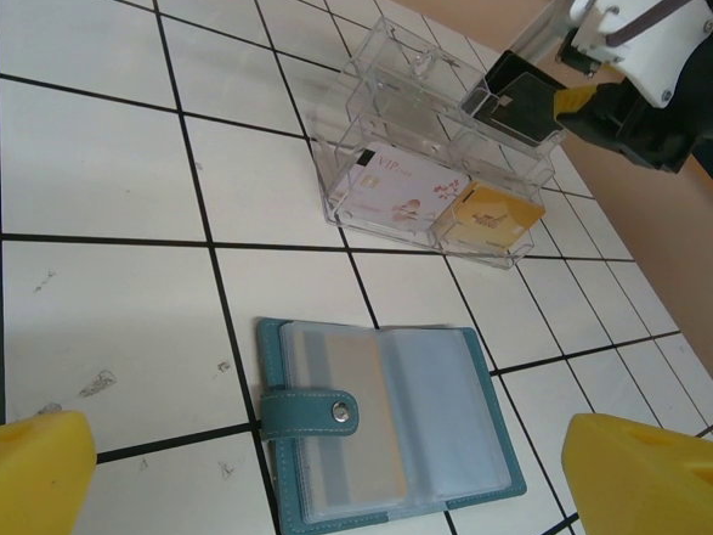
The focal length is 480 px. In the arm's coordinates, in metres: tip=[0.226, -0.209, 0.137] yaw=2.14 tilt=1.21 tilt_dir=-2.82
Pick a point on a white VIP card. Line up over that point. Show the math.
White VIP card: pixel (401, 191)
Spot straight below the gripper: (140, 532)
Offset right in the image: about 0.125 m
Offset up in the image: about 0.223 m
Image right, in the arm's axes = (cos(yaw), sin(yaw)) = (cos(2.14), sin(2.14)) = (-0.539, 0.842)
Image up, in the arm's axes = (-sin(yaw), cos(yaw)) = (-0.842, -0.539)
Move = offset right * image right + offset up * image up = 0.125 * (-0.539, 0.842) + 0.223 * (-0.842, -0.539) = (-0.255, -0.015) m
Target = tip + move = (0.226, -0.209) + (-0.255, -0.015) = (-0.029, -0.224) m
Length of the move = sqrt((-0.255)^2 + (-0.015)^2) = 0.255 m
Already lined up (within 0.02 m)? 0.255 >= 0.02, so no
